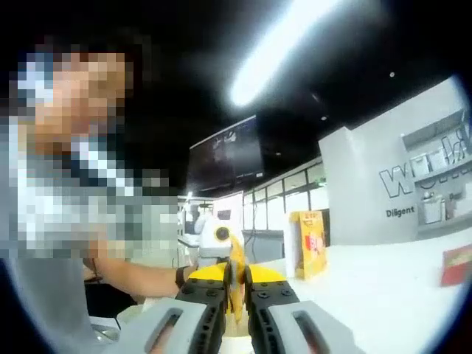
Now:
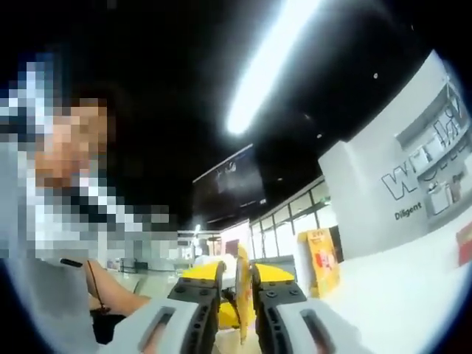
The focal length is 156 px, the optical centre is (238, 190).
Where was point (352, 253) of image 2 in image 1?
[341, 239]
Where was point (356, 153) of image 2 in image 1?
[359, 142]
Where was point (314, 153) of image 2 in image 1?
[316, 133]
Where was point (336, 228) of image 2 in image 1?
[327, 211]
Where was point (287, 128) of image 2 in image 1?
[293, 105]
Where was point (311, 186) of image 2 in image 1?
[308, 166]
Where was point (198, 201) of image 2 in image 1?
[194, 168]
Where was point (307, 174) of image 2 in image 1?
[305, 153]
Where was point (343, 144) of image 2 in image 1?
[346, 131]
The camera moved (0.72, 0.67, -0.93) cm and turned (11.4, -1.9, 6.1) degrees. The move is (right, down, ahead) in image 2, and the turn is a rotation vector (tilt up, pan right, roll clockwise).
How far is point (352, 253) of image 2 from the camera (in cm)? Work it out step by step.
Same point in image 1: (341, 239)
Lens distortion: too large to triangulate
Estimated depth ≈ 187.2 cm
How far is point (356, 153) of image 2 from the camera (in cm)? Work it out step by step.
Same point in image 1: (359, 142)
Lens distortion: too large to triangulate
Estimated depth ≈ 202.6 cm
